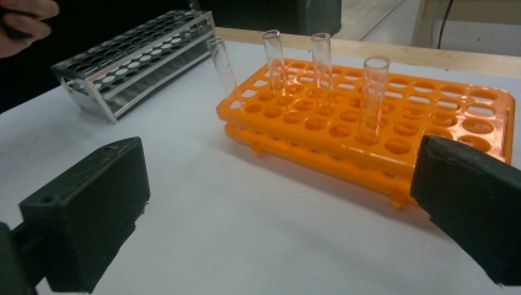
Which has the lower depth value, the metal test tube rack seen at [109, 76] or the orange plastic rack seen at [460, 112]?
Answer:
Going with the orange plastic rack.
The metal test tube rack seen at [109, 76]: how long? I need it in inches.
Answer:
Around 10.0 in long.
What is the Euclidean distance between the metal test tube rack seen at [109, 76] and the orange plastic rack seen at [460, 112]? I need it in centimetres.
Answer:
I get 41.2 cm.
